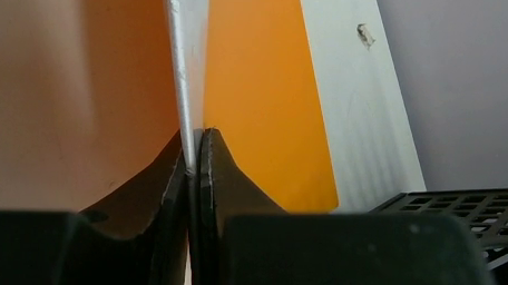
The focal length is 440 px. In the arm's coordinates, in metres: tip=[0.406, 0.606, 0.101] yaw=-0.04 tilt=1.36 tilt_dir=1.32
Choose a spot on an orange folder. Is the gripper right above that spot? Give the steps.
Orange folder: at (255, 38)
Where the gripper would land: (97, 165)
Error right in the picture ≈ 0.102 m
Error up in the picture ≈ 0.100 m
Picture right, in the arm's axes = (cos(yaw), sin(yaw)) = (cos(-0.04), sin(-0.04)) = (0.999, -0.040)
Picture up, in the arm's axes = (-sin(yaw), cos(yaw)) = (0.040, 0.999)
Move = error right × picture right + error up × picture up = 0.102 × (0.999, -0.040) + 0.100 × (0.040, 0.999) = (0.106, 0.096) m
Goal = tip + move = (0.406, 0.606) + (0.106, 0.096) = (0.512, 0.702) m
Length of the move = √(0.106² + 0.096²) = 0.143 m
Lined up (within 0.02 m)? 0.143 ≥ 0.02, so no
